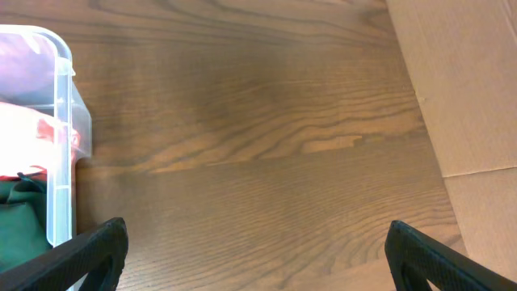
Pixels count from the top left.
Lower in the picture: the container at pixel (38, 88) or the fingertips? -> the fingertips
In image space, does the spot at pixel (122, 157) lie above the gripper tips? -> yes
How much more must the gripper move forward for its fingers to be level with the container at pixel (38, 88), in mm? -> about 218 millimetres
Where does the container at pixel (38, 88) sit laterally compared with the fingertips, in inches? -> left: 9.7 inches
